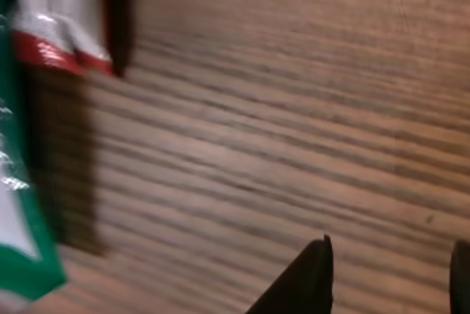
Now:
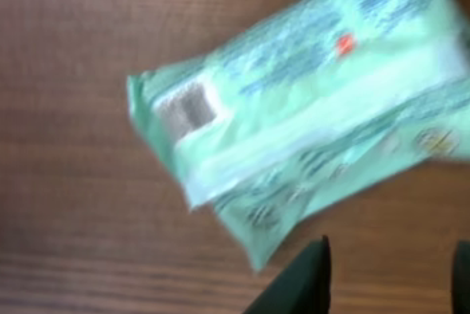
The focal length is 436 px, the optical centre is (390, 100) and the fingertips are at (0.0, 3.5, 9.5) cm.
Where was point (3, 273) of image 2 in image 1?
[177, 91]
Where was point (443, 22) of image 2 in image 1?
out of view
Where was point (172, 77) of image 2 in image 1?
out of view
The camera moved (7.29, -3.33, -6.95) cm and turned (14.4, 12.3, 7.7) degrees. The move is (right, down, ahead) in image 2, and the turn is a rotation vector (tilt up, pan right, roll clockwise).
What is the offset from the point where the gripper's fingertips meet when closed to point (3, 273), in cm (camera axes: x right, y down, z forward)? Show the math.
Same point in image 1: (177, 91)
Lens distortion: small, but the shift is too small to rely on once the turn is undone
Estimated depth ≈ 17.4 cm
Right of the camera ≈ -15.7 cm
Down from the camera ≈ 7.0 cm
From the fingertips = (right, down, depth) - fingertips = (-15.7, 7.0, 17.4) - (0.0, 3.5, 9.5) = (-15.7, 3.5, 7.9) cm
Would the fingertips close on that exact spot? no
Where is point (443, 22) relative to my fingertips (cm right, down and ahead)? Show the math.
Same point in image 1: out of view, so can't triangulate
Estimated depth ≈ 12.9 cm
Right of the camera = (x - centre x) * depth / focal length = (443 - 390) * 12.9 / 436 = 1.6 cm
Down from the camera = (y - centre y) * depth / focal length = (22 - 100) * 12.9 / 436 = -2.3 cm
From the fingertips = (right, down, depth) - fingertips = (1.6, -2.3, 12.9) - (0.0, 3.5, 9.5) = (1.6, -5.8, 3.4) cm
Would the fingertips close on that exact spot? no
